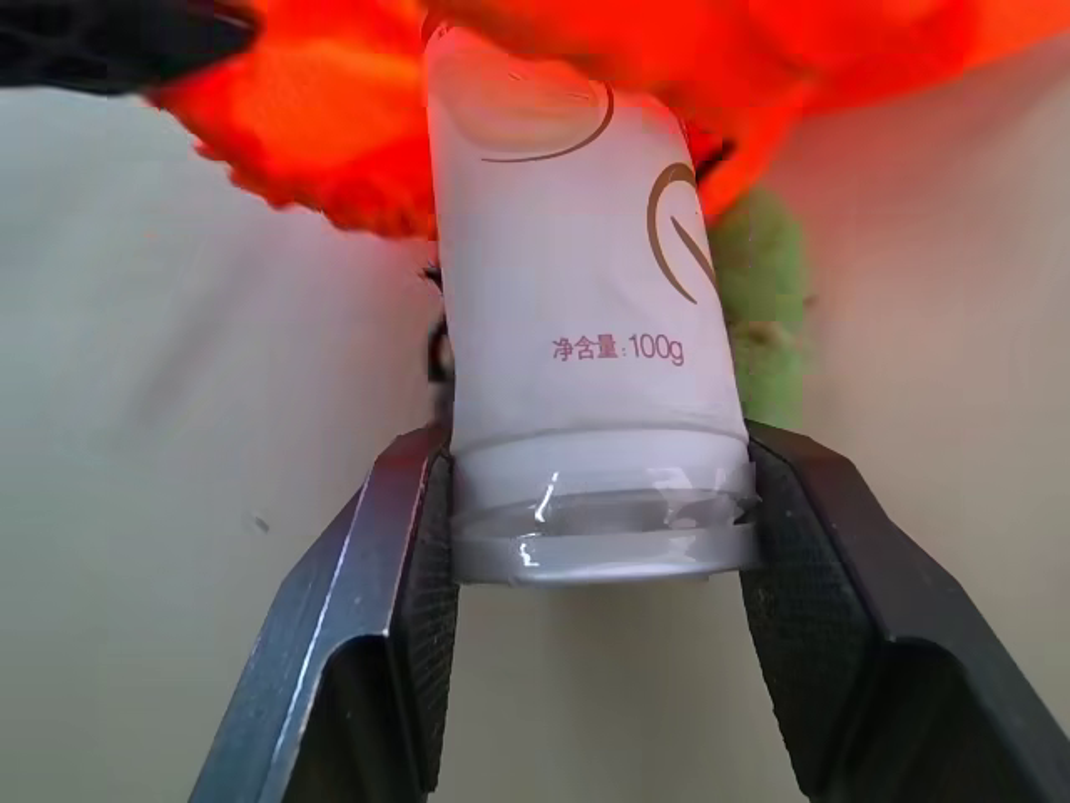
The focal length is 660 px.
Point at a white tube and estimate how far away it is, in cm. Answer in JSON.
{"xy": [579, 335], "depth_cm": 8.1}
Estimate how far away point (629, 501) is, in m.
0.072
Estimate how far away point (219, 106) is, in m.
0.122
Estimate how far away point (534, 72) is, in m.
0.092
